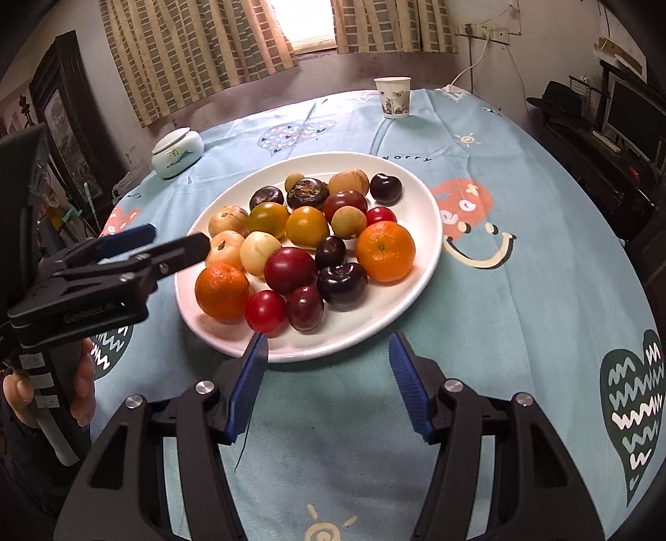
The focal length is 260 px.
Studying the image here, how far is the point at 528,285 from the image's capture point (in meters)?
0.167

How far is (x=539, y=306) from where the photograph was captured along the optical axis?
15.4cm

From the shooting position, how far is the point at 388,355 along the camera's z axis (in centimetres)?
16.8

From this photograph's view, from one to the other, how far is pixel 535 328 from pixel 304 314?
6.93 inches

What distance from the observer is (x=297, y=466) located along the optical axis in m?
0.130

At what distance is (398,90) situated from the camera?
37.5 centimetres

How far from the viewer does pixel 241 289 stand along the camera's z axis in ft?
0.601

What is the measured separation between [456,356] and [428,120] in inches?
16.86

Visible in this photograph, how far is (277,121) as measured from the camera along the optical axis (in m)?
0.527

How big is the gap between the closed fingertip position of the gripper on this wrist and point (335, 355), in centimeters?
5.3

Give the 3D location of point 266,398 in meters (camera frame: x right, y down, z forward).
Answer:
(-0.045, 0.090, 0.164)

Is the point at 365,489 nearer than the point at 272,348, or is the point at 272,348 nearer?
the point at 365,489

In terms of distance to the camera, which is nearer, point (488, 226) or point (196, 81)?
point (488, 226)

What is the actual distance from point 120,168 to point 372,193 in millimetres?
1803

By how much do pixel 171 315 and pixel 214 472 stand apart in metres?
0.233

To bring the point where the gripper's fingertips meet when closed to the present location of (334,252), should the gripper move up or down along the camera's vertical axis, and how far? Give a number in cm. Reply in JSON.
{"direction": "up", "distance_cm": 5.2}

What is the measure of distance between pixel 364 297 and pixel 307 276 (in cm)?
4.6

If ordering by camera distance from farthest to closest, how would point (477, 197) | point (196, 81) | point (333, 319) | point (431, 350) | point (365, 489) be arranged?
point (196, 81) → point (477, 197) → point (333, 319) → point (431, 350) → point (365, 489)

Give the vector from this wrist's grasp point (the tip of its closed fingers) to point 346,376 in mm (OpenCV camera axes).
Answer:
(11, 35, 36)

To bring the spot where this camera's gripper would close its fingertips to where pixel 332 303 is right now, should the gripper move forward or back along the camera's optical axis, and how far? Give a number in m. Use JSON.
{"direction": "forward", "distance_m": 0.050}

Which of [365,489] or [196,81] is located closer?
[365,489]

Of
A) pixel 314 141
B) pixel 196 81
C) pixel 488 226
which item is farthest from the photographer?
pixel 196 81

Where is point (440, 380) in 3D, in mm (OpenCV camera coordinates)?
(40, 39, 80)

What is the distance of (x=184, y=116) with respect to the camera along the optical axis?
3.259ft

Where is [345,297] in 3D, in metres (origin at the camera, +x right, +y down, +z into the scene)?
(0.011, 0.017, 0.175)

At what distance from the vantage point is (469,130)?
0.333 meters

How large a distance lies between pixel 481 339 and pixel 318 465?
0.141 m
